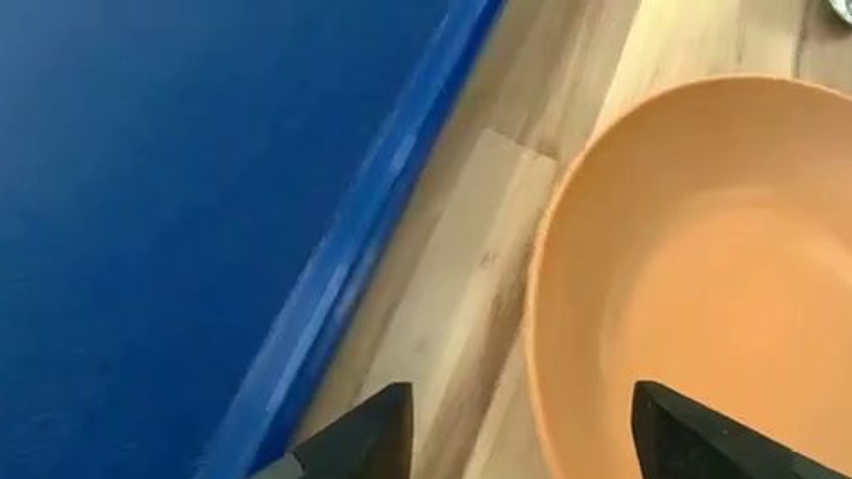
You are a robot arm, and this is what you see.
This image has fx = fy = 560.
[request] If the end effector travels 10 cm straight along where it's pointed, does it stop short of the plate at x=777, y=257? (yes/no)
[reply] Yes.
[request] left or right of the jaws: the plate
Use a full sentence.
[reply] Aligning the TCP with the plate requires a shift to the right.
